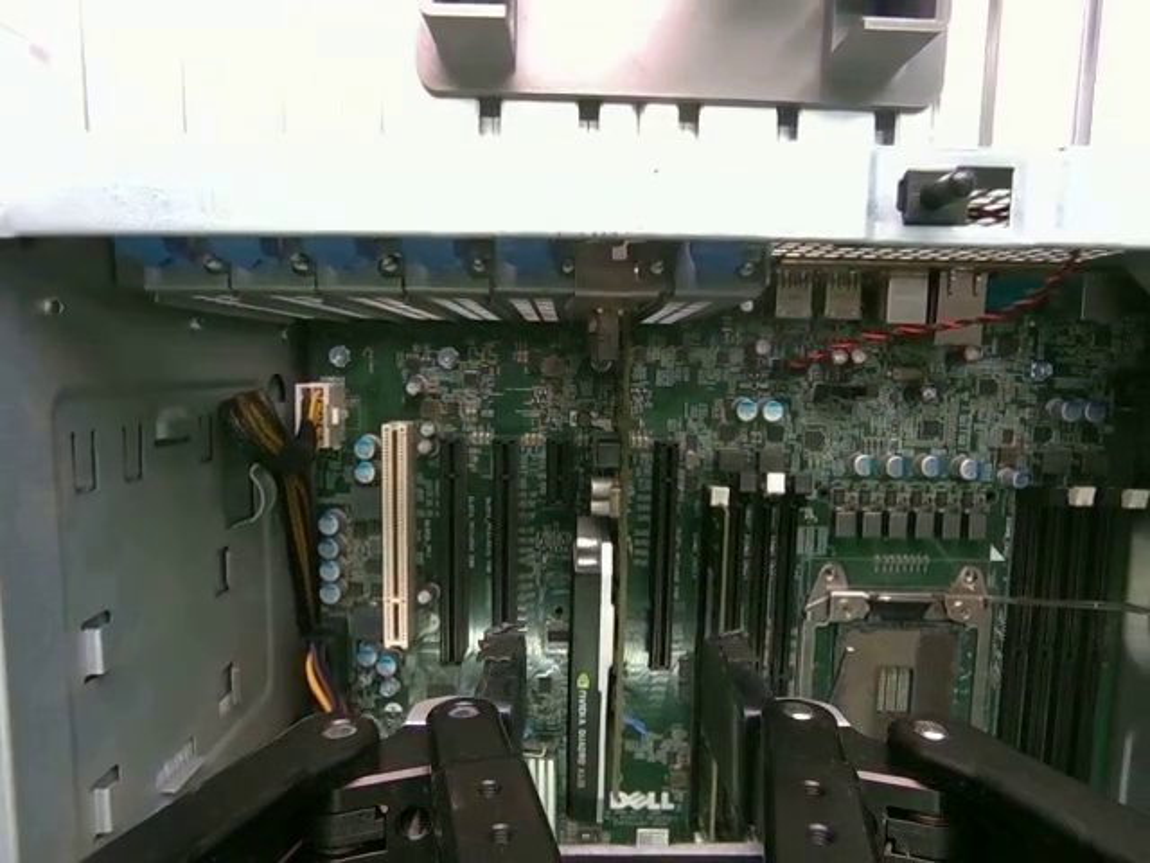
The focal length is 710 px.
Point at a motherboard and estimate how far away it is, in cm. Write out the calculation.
Position in the image: (804, 484)
Edge pixels: (322, 601), (1110, 516)
Size in the image = sqrt((1110 - 322)**2 + (601 - 516)**2) = 793 px
True size ~ 31.0 cm
Depth = focal length * true size / size in the image = 710 * 31.0 / 793 = 27.8 cm
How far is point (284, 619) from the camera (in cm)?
26.5
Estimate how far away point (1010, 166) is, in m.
0.12
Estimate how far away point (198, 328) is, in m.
0.20
